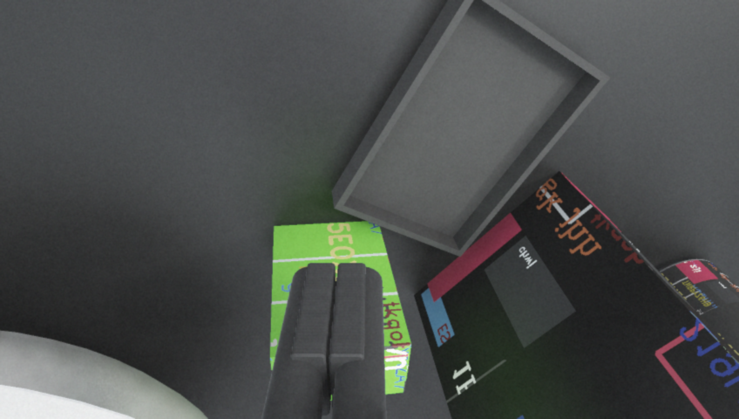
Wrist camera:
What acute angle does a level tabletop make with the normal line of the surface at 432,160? Around 90 degrees.
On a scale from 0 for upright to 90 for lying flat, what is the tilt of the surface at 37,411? Around 90 degrees.
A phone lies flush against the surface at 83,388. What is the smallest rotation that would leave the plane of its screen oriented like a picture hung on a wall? Around 9 degrees.
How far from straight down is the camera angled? Around 36 degrees.
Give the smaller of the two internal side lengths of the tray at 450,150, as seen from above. Around 6.4cm.
